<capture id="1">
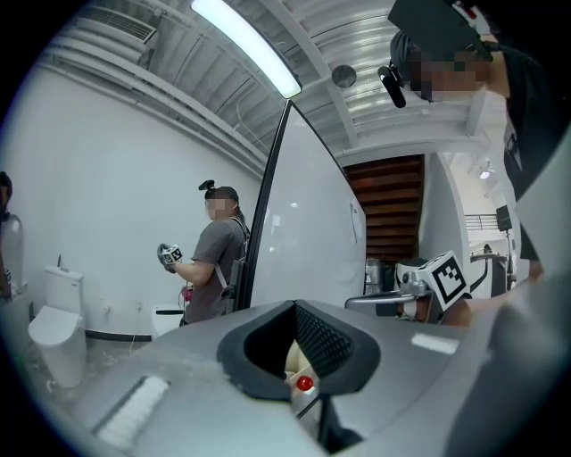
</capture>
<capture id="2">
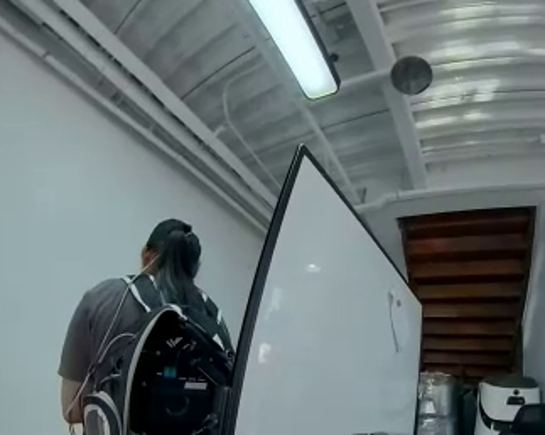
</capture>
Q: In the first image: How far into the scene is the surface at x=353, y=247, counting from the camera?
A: 79.7 cm
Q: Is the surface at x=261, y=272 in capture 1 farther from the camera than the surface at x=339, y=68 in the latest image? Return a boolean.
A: False
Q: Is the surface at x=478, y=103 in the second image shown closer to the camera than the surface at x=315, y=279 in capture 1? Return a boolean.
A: False
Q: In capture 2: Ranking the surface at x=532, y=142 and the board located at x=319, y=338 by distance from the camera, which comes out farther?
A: The surface at x=532, y=142
